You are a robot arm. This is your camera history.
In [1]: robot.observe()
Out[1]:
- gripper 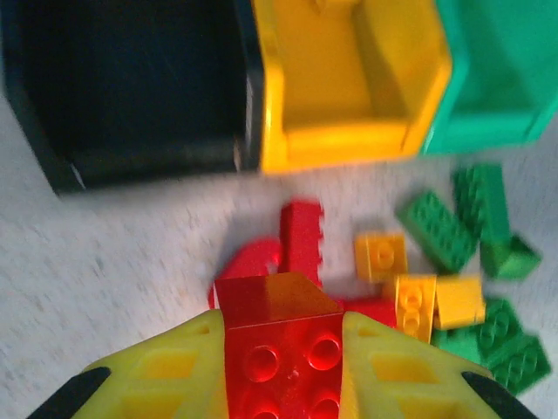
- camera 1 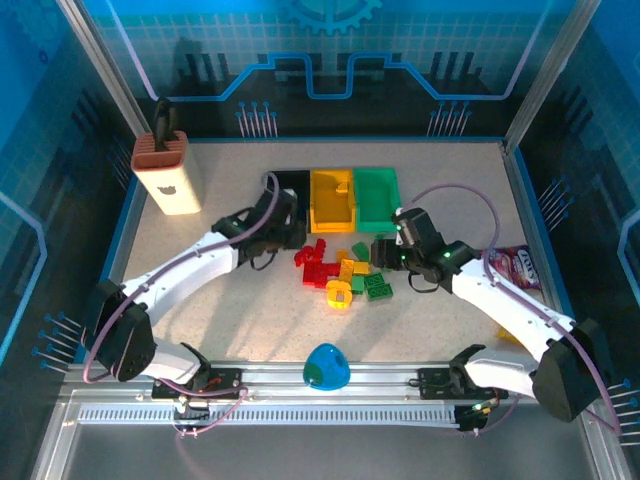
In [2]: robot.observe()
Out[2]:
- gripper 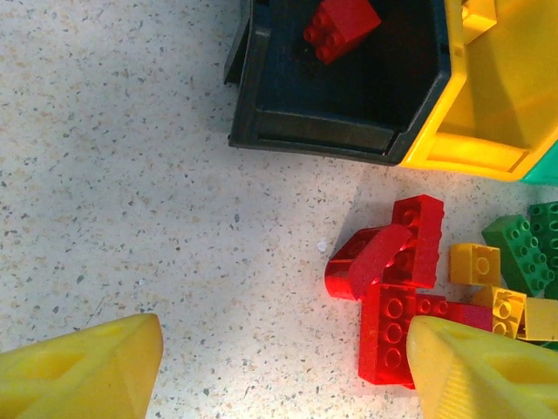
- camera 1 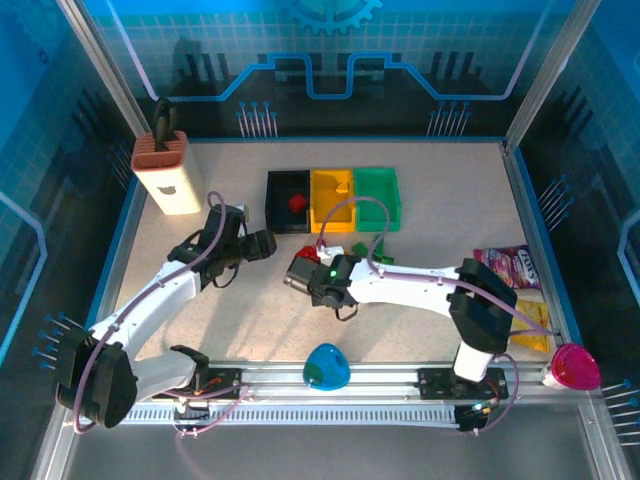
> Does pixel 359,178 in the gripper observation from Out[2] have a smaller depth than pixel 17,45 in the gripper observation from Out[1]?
No.
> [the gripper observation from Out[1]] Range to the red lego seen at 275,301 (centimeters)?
About 9.1 centimeters.
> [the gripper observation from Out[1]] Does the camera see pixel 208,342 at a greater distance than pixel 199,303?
No.
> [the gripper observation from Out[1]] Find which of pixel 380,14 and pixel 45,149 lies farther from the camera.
Pixel 380,14.
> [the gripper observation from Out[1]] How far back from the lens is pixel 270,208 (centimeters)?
About 25.1 centimeters.
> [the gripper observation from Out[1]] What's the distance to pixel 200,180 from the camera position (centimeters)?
About 24.1 centimeters.
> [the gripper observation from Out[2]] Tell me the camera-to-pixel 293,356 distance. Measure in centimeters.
About 22.1 centimeters.
